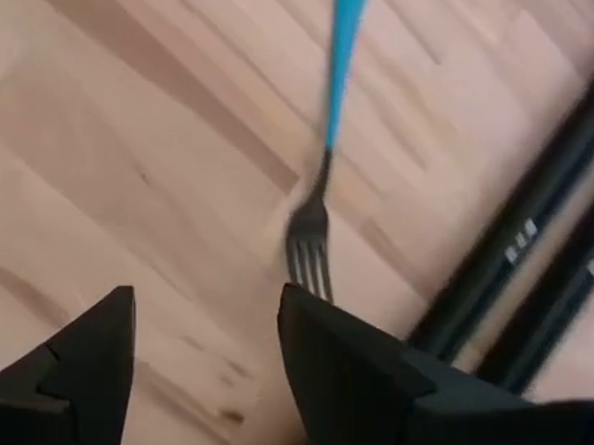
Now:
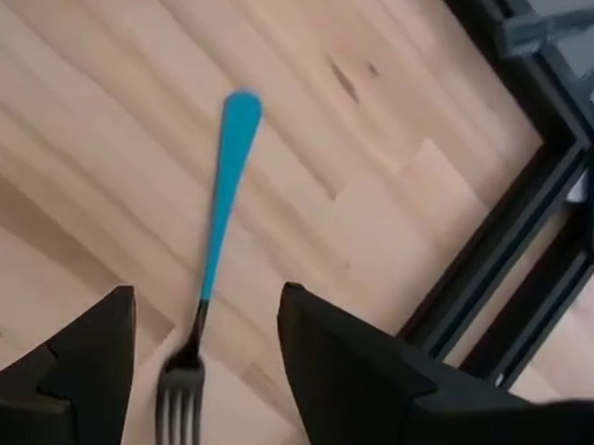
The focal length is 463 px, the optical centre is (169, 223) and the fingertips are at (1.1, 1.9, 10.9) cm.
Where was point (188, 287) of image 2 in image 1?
[311, 143]
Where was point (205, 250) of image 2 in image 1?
[325, 109]
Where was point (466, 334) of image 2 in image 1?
[571, 202]
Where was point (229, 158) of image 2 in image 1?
[345, 20]
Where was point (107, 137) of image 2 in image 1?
out of view
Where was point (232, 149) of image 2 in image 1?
[347, 12]
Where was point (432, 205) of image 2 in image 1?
[530, 75]
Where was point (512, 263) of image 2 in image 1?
out of view
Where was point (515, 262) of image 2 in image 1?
out of view
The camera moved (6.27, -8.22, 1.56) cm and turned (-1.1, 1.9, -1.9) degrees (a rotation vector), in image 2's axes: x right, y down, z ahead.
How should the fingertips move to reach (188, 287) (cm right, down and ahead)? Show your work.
Same point in image 1: (311, 143)
Lens distortion: small
Without the rotation = (311, 143) rotated by (1.1, -1.9, 1.9) degrees = (298, 139)
Parallax in y = 139 - 287 = -148 px
Pixels from centre = 139 - 223 = -84 px
Depth = (focal length · move down - pixels from centre · move ahead) / parallax = (463 · (-8.22) - (-84) · 1.56) / (-148) = (-3805.86 - (-131.04)) / (-148) = -3674.82 / (-148) = 24.8 cm
Right of the camera = (x - centre x) · depth / focal length = (188 - 169) · 24.8 / 463 = 1.0 cm
Down from the camera = (y - centre y) · depth / focal length = (287 - 223) · 24.8 / 463 = 3.4 cm
From the fingertips = (right, down, depth) - fingertips = (1.0, 3.4, 24.8) - (1.1, 1.9, 10.9) = (-0.1, 1.5, 13.9) cm
Would closing now pinch that exact spot? no
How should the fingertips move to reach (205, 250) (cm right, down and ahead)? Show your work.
Same point in image 1: (325, 109)
Lens distortion: small
Without the rotation = (325, 109) rotated by (1.1, -1.9, 1.9) degrees = (313, 106)
Parallax in y = 106 - 250 = -144 px
Pixels from centre = 106 - 223 = -117 px
Depth = (focal length · move down - pixels from centre · move ahead) / parallax = (463 · (-8.22) - (-117) · 1.56) / (-144) = (-3805.86 - (-182.52)) / (-144) = -3623.34 / (-144) = 25.2 cm
Right of the camera = (x - centre x) · depth / focal length = (205 - 169) · 25.2 / 463 = 2.0 cm
Down from the camera = (y - centre y) · depth / focal length = (250 - 223) · 25.2 / 463 = 1.5 cm
From the fingertips = (right, down, depth) - fingertips = (2.0, 1.5, 25.2) - (1.1, 1.9, 10.9) = (0.9, -0.4, 14.3) cm
Would closing now pinch that exact spot? no
